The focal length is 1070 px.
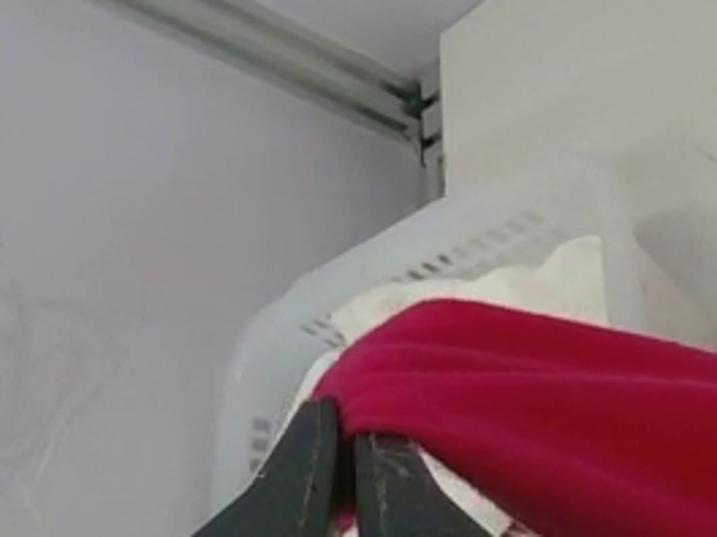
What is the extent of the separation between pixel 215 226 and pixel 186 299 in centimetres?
5.2

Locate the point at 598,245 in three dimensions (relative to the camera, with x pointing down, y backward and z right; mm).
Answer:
(-8, -360, 81)

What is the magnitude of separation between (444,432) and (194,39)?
1.706 feet

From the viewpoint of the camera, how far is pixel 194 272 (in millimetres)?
579

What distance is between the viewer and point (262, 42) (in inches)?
25.50

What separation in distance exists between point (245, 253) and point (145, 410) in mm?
118

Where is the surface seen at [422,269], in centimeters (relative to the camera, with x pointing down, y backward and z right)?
(0.1, -45.5, 2.7)

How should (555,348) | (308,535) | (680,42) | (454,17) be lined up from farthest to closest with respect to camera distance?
(454,17) > (680,42) > (555,348) > (308,535)

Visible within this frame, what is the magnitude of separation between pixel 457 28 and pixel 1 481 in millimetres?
373

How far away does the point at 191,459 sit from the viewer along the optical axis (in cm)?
53.8

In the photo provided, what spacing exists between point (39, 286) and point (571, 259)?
26.1 centimetres

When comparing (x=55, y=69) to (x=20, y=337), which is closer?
(x=20, y=337)

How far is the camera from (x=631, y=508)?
15.3cm

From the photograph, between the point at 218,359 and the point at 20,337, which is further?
the point at 218,359

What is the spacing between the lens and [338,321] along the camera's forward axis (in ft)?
1.60

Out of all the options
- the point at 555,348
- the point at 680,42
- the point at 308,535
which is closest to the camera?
the point at 308,535

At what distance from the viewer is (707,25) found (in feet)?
1.61

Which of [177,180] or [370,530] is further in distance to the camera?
[177,180]

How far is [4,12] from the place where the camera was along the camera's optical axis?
559 mm

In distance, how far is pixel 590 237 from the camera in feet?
1.30

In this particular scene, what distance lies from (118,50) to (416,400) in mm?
492

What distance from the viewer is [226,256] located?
597mm

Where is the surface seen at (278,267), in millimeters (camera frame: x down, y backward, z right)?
(-1, -617, -46)
